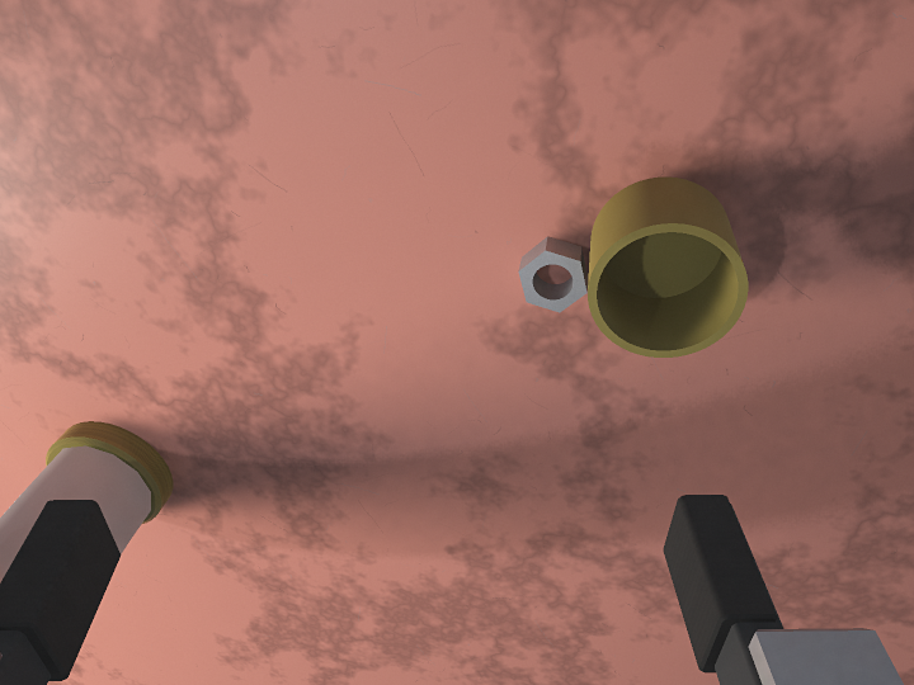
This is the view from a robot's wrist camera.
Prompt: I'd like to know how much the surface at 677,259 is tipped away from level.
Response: 0°

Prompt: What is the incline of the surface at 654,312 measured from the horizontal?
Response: 90°

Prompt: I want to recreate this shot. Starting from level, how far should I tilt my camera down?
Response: 55°

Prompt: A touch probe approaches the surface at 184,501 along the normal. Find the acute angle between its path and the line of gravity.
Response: 0°

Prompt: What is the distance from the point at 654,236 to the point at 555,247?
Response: 5 cm

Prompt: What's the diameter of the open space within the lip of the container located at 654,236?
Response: 6 cm

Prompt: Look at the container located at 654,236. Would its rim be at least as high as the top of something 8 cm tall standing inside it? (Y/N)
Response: N

